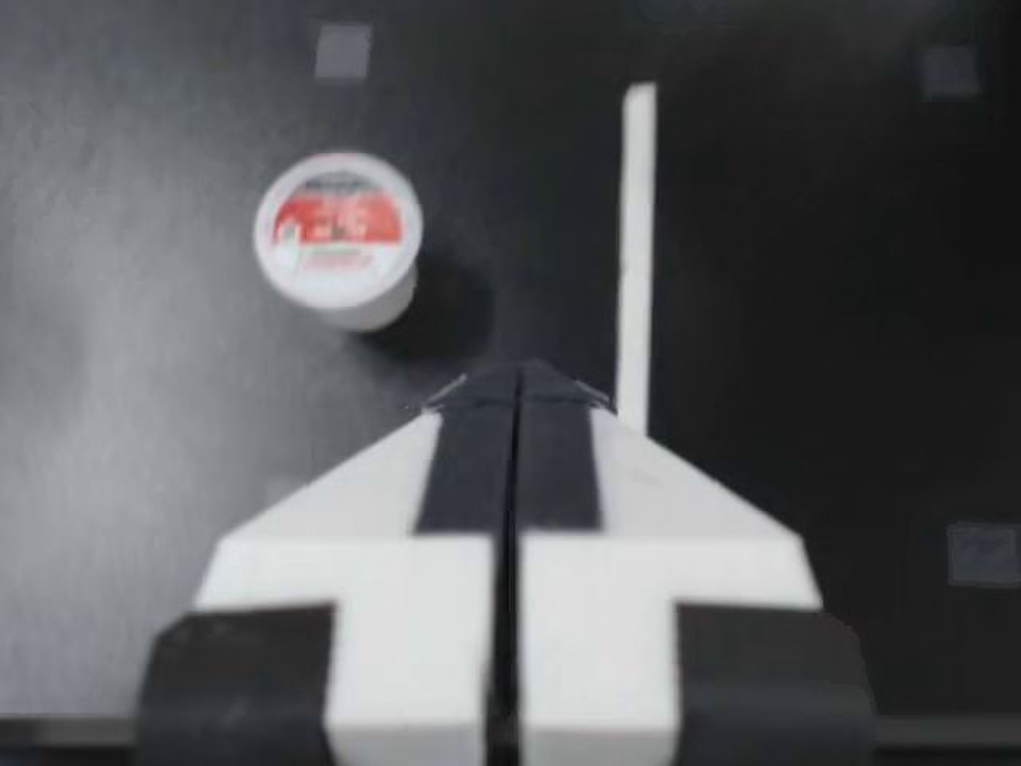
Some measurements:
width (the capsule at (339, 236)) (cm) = 5.1
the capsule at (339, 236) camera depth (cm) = 30.6
